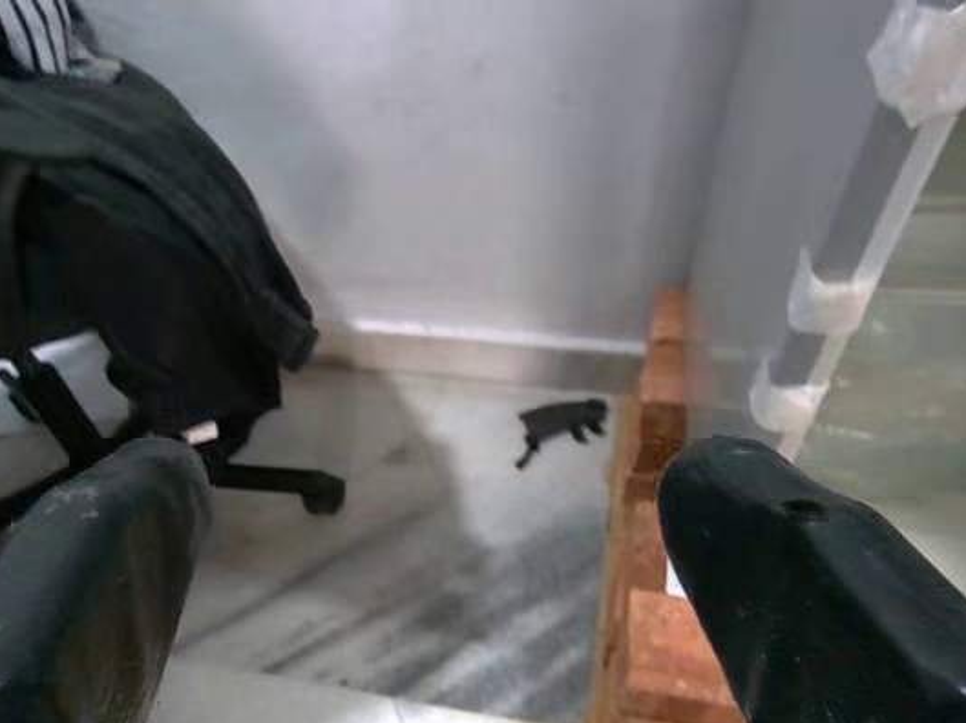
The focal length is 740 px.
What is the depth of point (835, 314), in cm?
38.6
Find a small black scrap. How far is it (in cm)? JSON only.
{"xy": [570, 419], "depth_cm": 101.5}
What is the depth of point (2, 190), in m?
0.45
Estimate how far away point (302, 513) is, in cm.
97.0
